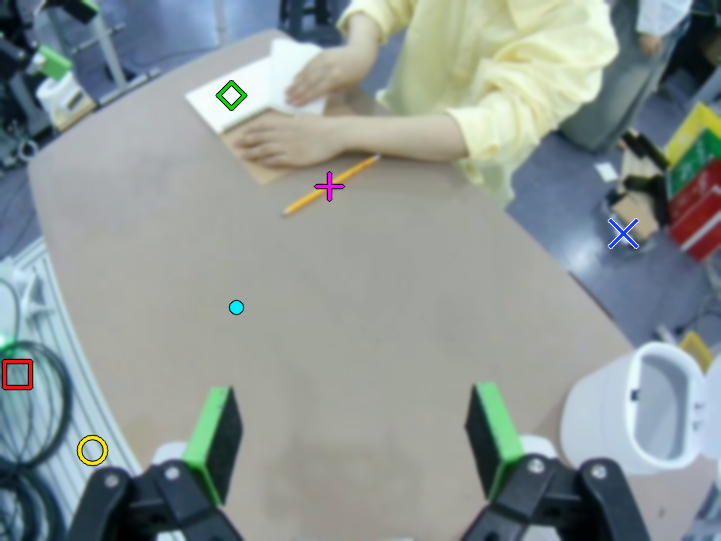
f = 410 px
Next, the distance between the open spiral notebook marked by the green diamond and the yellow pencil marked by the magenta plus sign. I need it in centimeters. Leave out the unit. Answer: 28.3
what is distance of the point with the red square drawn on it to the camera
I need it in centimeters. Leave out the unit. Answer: 53.4
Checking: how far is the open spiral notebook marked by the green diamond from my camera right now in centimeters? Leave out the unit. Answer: 65.2
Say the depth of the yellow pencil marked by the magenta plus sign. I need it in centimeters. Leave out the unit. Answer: 56.8
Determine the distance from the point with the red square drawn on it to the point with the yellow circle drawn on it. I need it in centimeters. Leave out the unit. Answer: 22.1
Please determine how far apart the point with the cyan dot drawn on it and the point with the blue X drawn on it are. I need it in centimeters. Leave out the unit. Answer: 179.2
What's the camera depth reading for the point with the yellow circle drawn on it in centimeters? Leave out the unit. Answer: 50.6
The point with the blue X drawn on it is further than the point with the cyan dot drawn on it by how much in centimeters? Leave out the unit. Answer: 113.1
